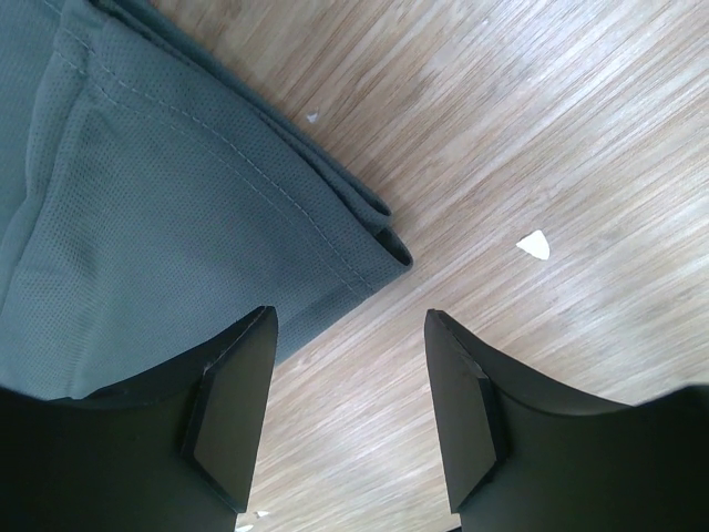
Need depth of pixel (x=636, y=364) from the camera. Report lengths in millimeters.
The depth is 190 millimeters.
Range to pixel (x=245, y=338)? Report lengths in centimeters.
Roughly 11.2 centimeters from the viewpoint.
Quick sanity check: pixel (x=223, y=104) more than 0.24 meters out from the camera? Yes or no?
no
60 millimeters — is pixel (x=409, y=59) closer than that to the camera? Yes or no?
no
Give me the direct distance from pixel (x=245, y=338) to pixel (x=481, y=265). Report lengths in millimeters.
Approximately 92 millimeters.
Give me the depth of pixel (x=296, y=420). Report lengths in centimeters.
About 22.4 centimeters from the camera.
